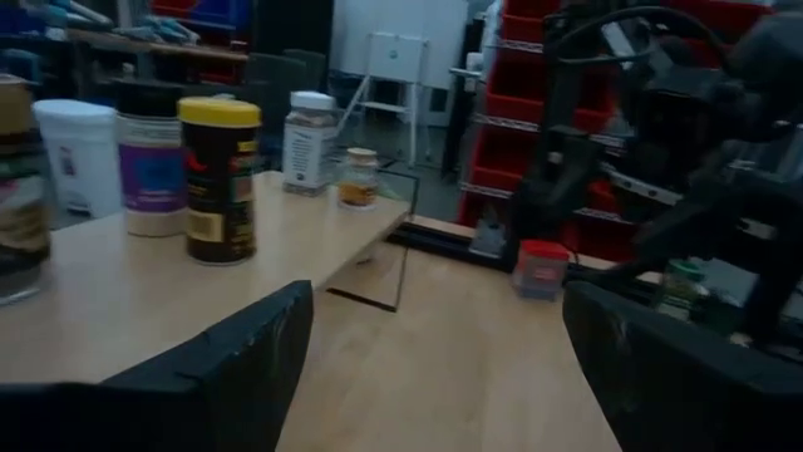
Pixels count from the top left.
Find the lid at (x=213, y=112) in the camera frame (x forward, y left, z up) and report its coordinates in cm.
(24.7, 11.6, 7.2)
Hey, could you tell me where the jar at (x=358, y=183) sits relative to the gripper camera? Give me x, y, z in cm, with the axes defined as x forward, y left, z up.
(41.9, 4.7, 4.7)
